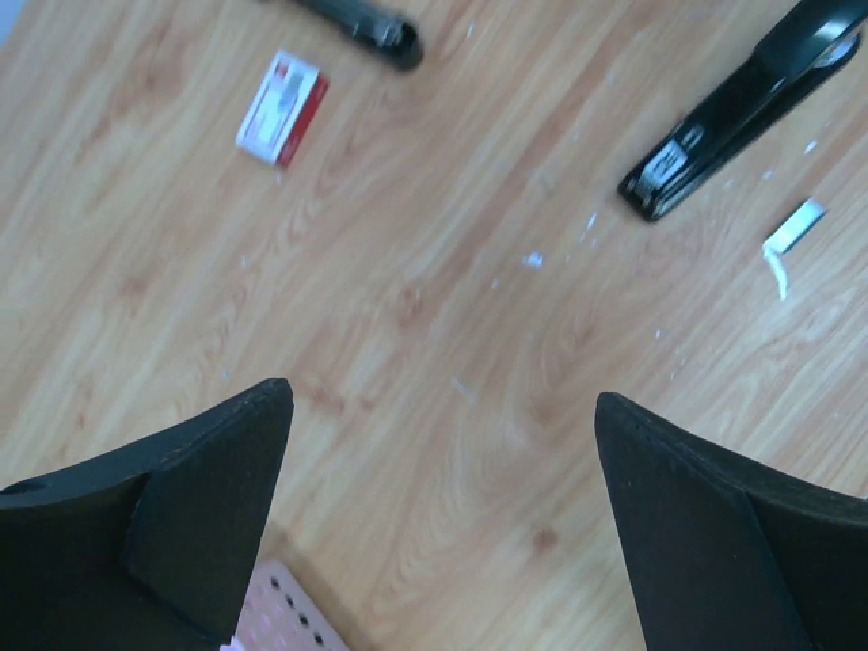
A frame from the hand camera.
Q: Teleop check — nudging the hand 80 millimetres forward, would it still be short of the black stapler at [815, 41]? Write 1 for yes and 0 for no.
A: 1
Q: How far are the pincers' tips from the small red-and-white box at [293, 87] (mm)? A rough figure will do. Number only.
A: 298
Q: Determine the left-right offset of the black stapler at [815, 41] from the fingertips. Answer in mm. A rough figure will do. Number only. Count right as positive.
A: 173
